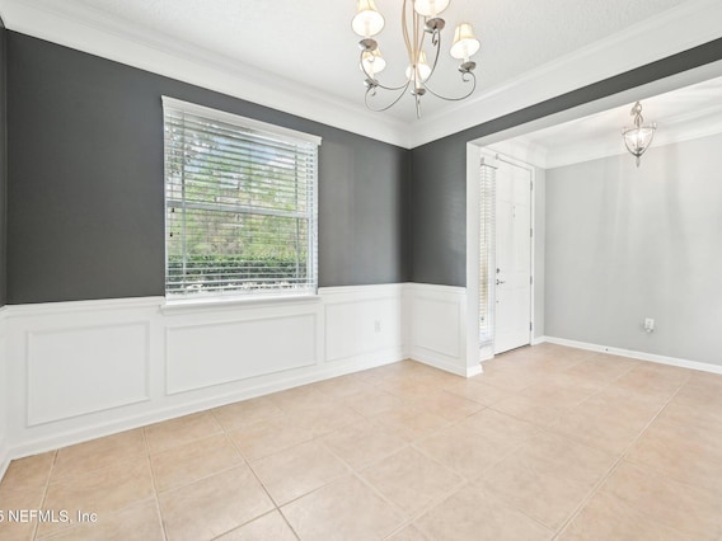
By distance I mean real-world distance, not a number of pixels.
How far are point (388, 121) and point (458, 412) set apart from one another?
10.2ft

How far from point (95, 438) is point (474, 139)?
4017 millimetres

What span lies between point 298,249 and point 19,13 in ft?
7.78

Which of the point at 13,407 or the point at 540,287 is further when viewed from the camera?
the point at 540,287

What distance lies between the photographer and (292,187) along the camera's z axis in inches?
129

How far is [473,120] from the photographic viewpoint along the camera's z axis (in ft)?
11.3

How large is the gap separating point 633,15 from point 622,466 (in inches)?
111

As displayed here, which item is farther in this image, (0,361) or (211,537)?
(0,361)

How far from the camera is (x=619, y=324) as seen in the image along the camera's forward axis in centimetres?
435

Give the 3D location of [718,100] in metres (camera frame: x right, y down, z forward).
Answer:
(3.60, -1.71, 3.40)

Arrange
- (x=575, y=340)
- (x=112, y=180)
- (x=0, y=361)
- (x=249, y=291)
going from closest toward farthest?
(x=0, y=361), (x=112, y=180), (x=249, y=291), (x=575, y=340)

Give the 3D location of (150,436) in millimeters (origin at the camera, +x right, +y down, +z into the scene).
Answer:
(-1455, 1145, 2369)

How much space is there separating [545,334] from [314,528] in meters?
4.60

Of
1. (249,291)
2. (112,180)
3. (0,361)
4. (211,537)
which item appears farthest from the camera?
(249,291)

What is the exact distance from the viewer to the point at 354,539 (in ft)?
4.86

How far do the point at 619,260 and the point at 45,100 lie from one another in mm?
5843

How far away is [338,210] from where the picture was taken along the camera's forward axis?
3.56 metres

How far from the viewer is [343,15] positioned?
2.24m

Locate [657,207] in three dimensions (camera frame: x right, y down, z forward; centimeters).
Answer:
(353, -75, 403)

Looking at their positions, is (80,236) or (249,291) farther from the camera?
(249,291)

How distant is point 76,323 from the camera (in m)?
2.29

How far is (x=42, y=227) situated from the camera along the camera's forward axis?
2.19 meters

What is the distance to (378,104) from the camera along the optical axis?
11.6ft
